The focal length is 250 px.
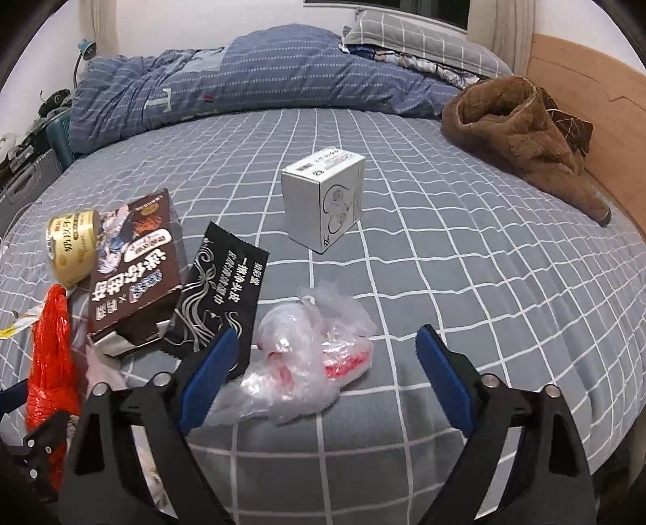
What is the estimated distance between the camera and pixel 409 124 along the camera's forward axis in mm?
574

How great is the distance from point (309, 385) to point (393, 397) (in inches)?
2.30

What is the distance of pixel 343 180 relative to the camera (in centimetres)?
19.3

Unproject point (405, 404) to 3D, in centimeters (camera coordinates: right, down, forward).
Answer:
(4.7, 8.5, 12.9)

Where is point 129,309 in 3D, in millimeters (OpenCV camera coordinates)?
(-129, 29, 122)

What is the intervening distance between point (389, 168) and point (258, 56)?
58.1cm

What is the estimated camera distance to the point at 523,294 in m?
0.19

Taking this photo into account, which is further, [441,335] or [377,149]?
[377,149]

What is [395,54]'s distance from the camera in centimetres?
57.6

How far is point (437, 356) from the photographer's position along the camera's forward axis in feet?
0.29

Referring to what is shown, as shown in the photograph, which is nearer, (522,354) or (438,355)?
(438,355)

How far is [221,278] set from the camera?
16.8 cm

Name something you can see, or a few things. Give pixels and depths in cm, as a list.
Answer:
- brown garment [516, 133]: 34.4 cm
- blue duvet [242, 81]: 55.1 cm
- white box [323, 197]: 18.2 cm
- black sachet [222, 294]: 16.3 cm

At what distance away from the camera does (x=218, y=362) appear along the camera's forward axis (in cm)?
9.0

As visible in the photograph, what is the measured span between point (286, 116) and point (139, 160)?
40.2 cm

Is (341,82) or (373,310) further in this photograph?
(341,82)

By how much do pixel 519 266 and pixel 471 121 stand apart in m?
0.41

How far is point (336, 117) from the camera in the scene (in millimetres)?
585
